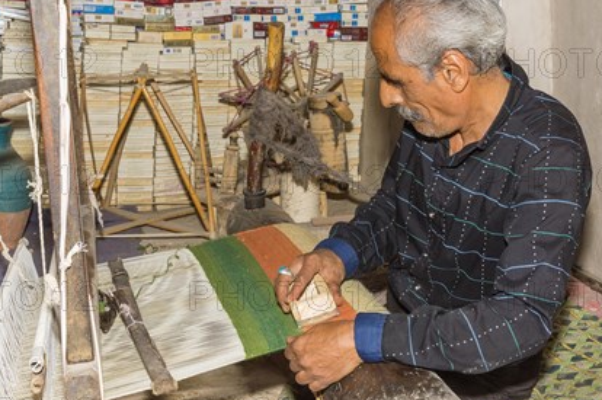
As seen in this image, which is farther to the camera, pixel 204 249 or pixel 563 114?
pixel 204 249

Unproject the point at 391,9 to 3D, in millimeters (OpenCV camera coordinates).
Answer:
(232, -485, 2373)

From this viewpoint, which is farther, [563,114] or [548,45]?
[548,45]

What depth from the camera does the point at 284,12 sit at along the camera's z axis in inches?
267

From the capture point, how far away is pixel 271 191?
6.32 metres

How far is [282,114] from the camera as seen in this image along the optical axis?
5.76 metres

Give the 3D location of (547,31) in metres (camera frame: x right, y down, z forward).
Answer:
(1.21, -0.83, 4.54)

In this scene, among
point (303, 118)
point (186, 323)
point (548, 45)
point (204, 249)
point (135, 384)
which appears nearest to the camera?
point (135, 384)

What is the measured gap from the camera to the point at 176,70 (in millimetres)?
6579

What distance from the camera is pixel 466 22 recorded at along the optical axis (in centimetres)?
232

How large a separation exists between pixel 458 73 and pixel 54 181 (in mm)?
1069

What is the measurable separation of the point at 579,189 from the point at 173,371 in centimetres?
112

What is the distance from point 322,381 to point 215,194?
403 centimetres

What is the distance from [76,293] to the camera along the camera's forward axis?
1959mm

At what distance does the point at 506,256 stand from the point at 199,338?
85cm

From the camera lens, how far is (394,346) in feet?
7.37

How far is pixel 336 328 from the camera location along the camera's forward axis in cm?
232

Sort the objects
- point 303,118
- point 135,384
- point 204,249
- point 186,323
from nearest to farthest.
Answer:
point 135,384 < point 186,323 < point 204,249 < point 303,118

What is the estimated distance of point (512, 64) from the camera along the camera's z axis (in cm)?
260

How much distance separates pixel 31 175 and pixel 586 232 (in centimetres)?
301

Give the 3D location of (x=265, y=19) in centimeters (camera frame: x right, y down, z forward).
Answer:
(-26, -130, 676)

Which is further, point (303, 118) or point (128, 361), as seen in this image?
point (303, 118)

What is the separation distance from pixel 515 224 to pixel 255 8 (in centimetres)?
473
